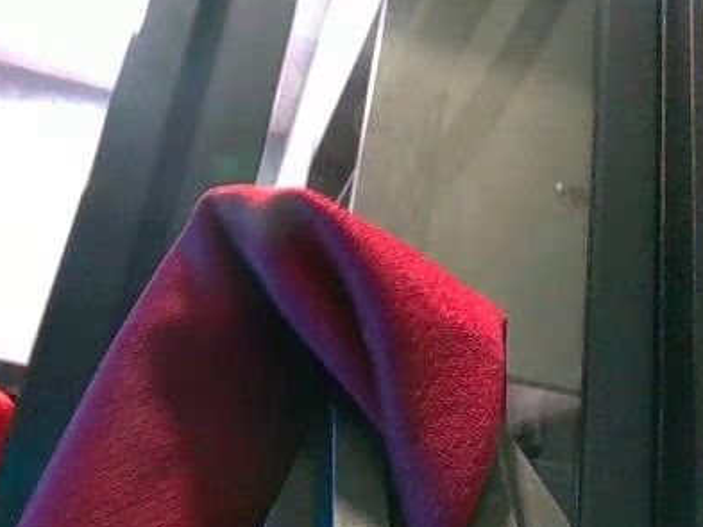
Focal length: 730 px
1. Give me the depth of the spot at pixel 274,470. Use a full sentence.
The camera is separated from the spot at pixel 274,470 by 3 inches.
2. Under 4.4 inches from the camera, the garment @ 199,493? Yes or no?
yes
3. Which is farther away in this picture, the spot at pixel 272,136 or the spot at pixel 430,434? Use a full sentence.
From the camera's viewpoint, the farther of the spot at pixel 272,136 and the spot at pixel 430,434 is the spot at pixel 272,136.
4. What's the range from the camera to the spot at pixel 258,270? Use a full sentence.
Along the camera's viewing axis, the spot at pixel 258,270 is 4 inches out.
